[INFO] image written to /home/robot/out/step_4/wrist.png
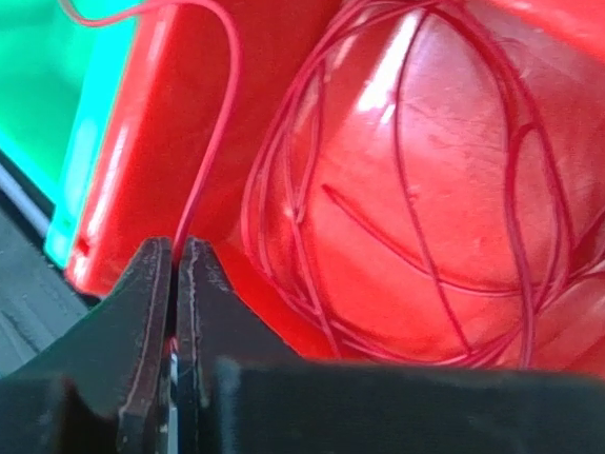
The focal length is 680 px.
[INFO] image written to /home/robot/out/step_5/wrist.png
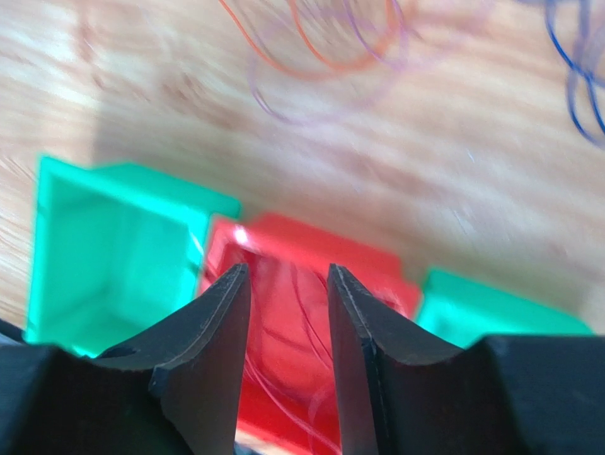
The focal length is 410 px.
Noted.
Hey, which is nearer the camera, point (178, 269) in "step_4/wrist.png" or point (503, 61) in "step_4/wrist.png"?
Point (178, 269) in "step_4/wrist.png"
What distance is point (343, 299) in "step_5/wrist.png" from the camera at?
107 mm
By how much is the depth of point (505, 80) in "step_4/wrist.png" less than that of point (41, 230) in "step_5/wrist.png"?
66 mm
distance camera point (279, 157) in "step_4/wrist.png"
239 mm
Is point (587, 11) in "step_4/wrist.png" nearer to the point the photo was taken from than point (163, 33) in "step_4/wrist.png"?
Yes
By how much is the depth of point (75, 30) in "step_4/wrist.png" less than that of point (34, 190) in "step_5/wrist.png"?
69 mm
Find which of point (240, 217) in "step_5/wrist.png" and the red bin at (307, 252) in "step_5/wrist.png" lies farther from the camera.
Point (240, 217) in "step_5/wrist.png"
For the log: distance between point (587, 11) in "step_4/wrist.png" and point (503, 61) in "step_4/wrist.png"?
87 mm
